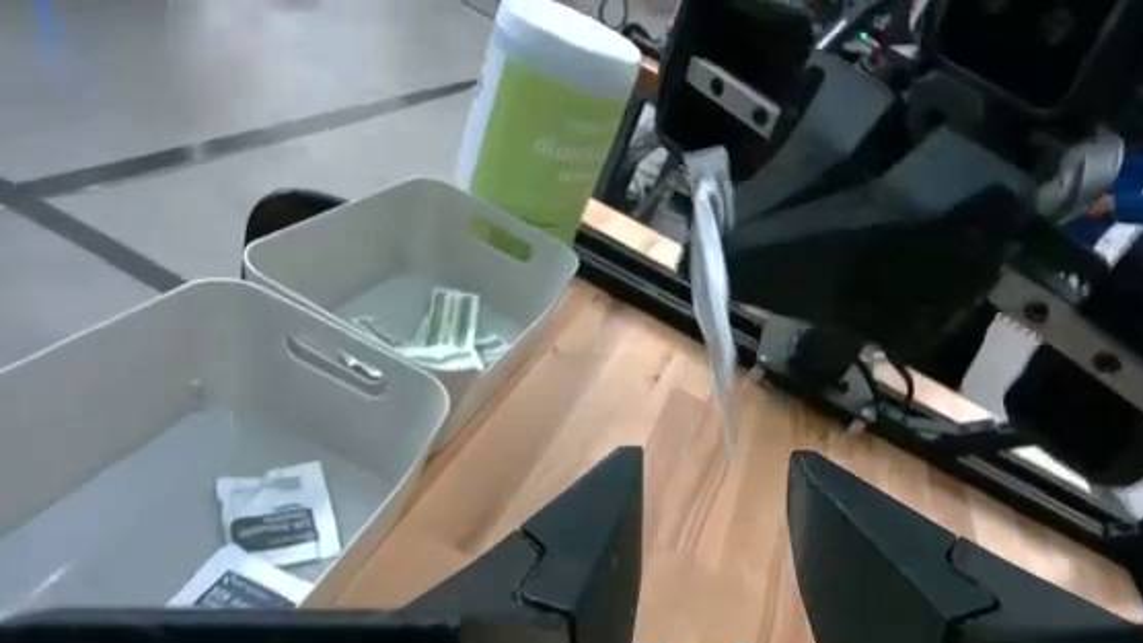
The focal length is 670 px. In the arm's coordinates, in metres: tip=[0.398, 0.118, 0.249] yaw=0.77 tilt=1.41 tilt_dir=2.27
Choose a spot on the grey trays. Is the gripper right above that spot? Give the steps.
Grey trays: pixel (309, 360)
Spot straight below the gripper: below the picture
Gap right in the picture ~ -0.142 m
Gap up in the picture ~ 0.216 m
Picture right, in the arm's axes = (cos(yaw), sin(yaw)) = (cos(0.77), sin(0.77)) = (0.718, 0.696)
Picture up, in the arm's axes = (-sin(yaw), cos(yaw)) = (-0.696, 0.718)
Move = gap right * picture right + gap up * picture up = -0.142 * (0.718, 0.696) + 0.216 * (-0.696, 0.718) = (-0.252, 0.056) m
Target = tip + move = (0.398, 0.118) + (-0.252, 0.056) = (0.146, 0.174) m
Distance to move = sqrt((-0.252)**2 + 0.056**2) = 0.258 m
Lined up (within 0.02 m)? 0.258 >= 0.02, so no
